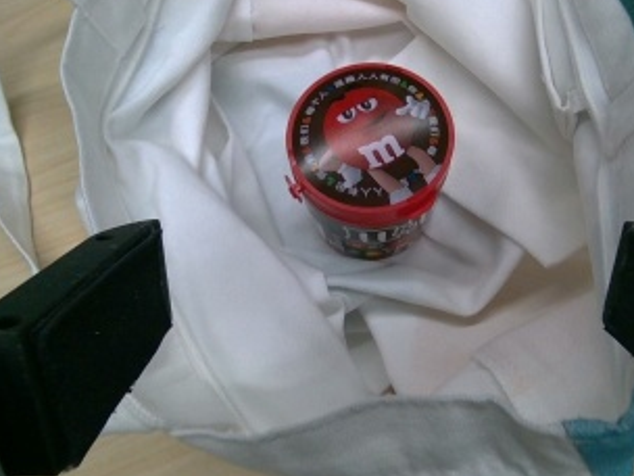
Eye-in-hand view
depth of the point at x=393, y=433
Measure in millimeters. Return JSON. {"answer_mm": 123}
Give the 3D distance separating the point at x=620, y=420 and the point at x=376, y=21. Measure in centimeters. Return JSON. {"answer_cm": 23.3}
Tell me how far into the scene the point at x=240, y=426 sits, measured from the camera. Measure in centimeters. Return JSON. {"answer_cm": 16.0}
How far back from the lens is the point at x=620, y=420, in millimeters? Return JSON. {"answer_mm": 96}
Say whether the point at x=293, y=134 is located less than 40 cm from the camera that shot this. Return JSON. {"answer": true}
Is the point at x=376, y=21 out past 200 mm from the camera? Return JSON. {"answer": true}
